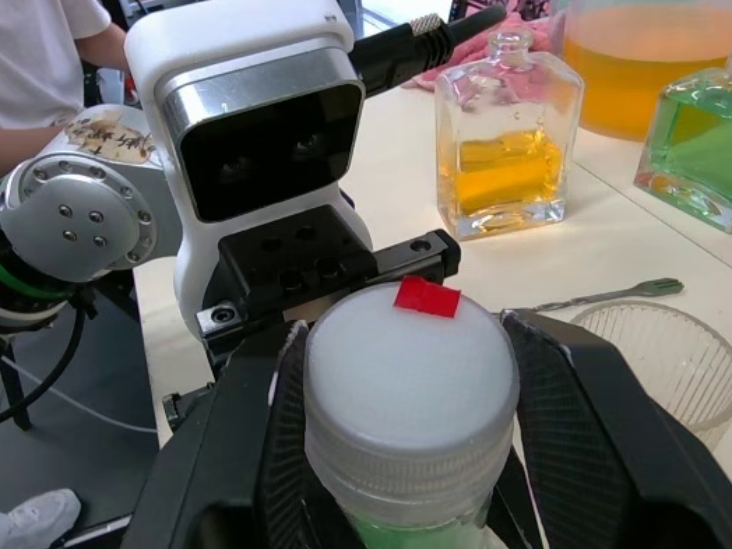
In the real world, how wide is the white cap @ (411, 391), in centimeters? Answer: Best guess: 3.4 centimetres.
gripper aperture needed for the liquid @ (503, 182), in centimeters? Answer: Around 9.0 centimetres across.
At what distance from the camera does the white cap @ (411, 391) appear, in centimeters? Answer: I'd say 8.9 centimetres.
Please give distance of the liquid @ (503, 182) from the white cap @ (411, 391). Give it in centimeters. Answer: Close to 35.1 centimetres.
